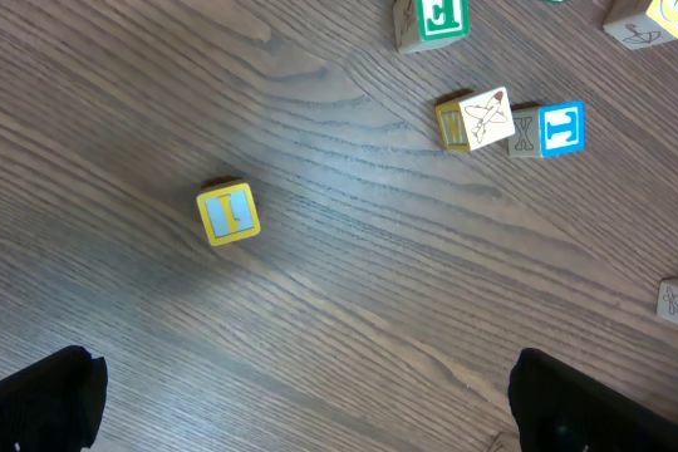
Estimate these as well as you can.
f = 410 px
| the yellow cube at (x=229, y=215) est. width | 3.1 cm. |
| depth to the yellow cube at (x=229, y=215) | 22.5 cm. |
